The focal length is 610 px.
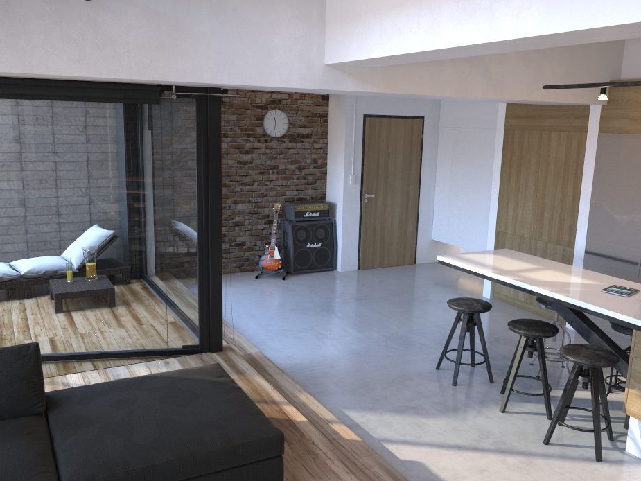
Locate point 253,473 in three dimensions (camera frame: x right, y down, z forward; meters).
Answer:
(-0.32, 1.11, 2.93)

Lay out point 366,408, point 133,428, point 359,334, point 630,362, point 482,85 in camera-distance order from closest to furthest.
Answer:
point 133,428, point 630,362, point 366,408, point 482,85, point 359,334

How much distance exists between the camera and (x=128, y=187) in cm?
456

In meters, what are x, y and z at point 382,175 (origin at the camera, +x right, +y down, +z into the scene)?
(0.86, -0.90, 8.47)

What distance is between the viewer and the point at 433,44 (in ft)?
10.8

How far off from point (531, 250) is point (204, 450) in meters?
4.90

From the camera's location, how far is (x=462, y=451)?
3.89 meters

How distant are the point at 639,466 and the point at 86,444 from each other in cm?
322

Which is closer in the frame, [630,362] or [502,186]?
[630,362]

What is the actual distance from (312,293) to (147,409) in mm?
4324

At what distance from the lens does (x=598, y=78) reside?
5659 millimetres

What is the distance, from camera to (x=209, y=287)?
4.79 meters

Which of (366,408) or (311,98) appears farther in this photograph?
(311,98)

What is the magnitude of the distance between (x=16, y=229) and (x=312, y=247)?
4.36 m

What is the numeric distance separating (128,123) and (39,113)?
0.60 m

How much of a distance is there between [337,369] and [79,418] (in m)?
2.50

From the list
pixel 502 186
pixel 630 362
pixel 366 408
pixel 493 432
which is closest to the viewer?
pixel 630 362

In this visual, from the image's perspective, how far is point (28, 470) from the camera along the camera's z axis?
101 inches

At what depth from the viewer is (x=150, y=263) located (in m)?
4.70

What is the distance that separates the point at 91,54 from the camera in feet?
11.9

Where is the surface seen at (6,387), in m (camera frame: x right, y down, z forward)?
(-1.53, 0.72, 3.00)

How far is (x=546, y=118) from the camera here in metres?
6.41
